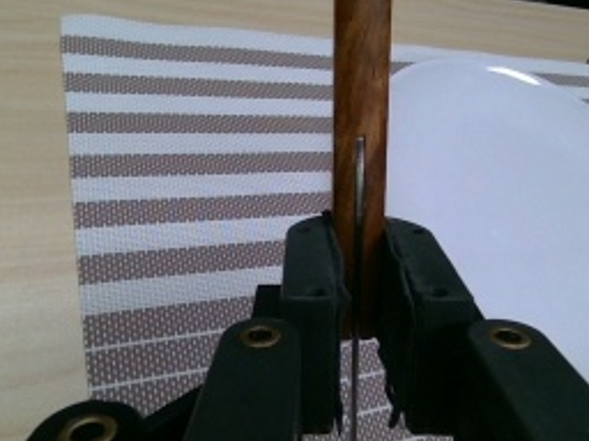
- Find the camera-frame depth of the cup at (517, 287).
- Not in frame.
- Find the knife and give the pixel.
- (362, 76)
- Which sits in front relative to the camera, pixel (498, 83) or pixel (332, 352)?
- Pixel (332, 352).
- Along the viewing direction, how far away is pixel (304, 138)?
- About 9.4 inches.
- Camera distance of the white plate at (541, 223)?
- About 9.7 inches.
